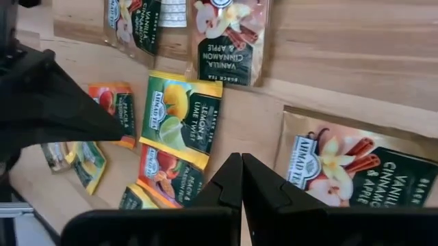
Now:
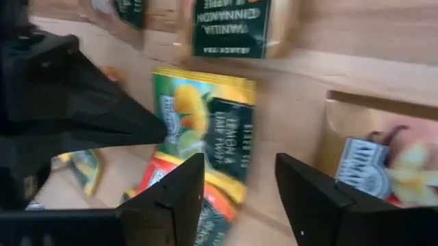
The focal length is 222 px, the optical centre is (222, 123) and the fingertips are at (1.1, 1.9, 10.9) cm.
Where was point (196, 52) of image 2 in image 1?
[201, 77]
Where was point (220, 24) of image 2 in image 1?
[220, 62]
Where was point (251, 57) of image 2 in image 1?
[241, 84]
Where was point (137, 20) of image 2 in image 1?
[151, 49]
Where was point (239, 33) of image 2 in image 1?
[233, 69]
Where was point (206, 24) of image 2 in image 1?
[210, 61]
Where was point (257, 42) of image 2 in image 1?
[244, 76]
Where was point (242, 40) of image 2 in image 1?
[234, 73]
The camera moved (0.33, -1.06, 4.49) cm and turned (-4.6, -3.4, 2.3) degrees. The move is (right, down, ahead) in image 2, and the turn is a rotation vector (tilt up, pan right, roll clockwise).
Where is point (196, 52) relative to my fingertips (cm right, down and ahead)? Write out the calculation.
In image 1: (201, 77)
Lens distortion: small, but the parallax is too slight for a reliable depth
Depth ~ 11.2 cm
Right of the camera = (x - centre x) * depth / focal length = (196 - 222) * 11.2 / 222 = -1.3 cm
Down from the camera = (y - centre y) * depth / focal length = (52 - 123) * 11.2 / 222 = -3.6 cm
From the fingertips = (right, down, depth) - fingertips = (-1.3, -3.6, 11.2) - (1.1, 1.9, 10.9) = (-2.4, -5.5, 0.3) cm
Would closing now pinch that exact spot? no
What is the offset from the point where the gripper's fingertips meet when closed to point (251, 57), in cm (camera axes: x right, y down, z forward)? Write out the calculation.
In image 1: (241, 84)
Lens distortion: small
Corrected for the turn = (241, 84) rotated by (4.6, 3.4, -2.3) degrees = (253, 64)
Disparity in y = 64 - 57 = 7 px, too small to triangulate
Depth ~ 9.4 cm
Right of the camera = (x - centre x) * depth / focal length = (251 - 222) * 9.4 / 222 = 1.2 cm
Down from the camera = (y - centre y) * depth / focal length = (57 - 123) * 9.4 / 222 = -2.8 cm
From the fingertips = (right, down, depth) - fingertips = (1.2, -2.8, 9.4) - (1.1, 1.9, 10.9) = (0.1, -4.7, -1.5) cm
Would closing now pinch that exact spot? no
